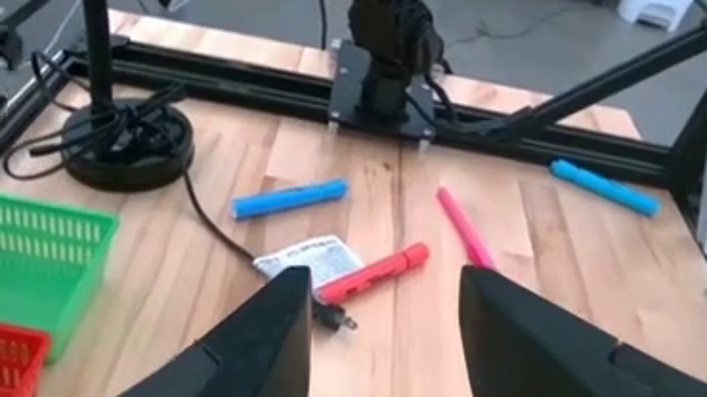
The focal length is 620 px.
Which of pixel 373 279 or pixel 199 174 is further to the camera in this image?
pixel 199 174

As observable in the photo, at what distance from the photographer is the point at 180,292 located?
0.498 metres

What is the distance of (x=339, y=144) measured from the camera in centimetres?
70.4

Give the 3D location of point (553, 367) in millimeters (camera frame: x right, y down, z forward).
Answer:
(23, 19, 71)

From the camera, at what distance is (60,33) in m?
2.421

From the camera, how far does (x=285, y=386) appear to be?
3.07 inches

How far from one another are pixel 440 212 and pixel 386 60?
178 millimetres

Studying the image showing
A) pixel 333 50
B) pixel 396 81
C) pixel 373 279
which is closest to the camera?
pixel 373 279

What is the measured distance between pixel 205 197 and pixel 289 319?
528 millimetres

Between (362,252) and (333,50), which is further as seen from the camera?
(333,50)

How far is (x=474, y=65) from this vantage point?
9.498 ft

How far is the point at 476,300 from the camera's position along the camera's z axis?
0.095m

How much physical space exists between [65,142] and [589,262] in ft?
1.723

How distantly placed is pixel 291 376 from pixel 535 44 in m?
3.386

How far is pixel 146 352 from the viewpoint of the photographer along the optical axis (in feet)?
1.483

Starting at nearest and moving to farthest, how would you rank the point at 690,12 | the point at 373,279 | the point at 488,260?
1. the point at 373,279
2. the point at 488,260
3. the point at 690,12

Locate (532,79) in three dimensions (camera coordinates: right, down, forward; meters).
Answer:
(0.829, -0.557, 2.900)

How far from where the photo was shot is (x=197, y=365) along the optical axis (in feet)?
0.225

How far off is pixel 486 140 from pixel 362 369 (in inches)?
14.20

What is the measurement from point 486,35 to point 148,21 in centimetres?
261.3

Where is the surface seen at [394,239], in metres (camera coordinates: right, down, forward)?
(0.039, 0.039, 0.598)

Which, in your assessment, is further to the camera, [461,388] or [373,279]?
[373,279]

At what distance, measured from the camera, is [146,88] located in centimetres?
71.2
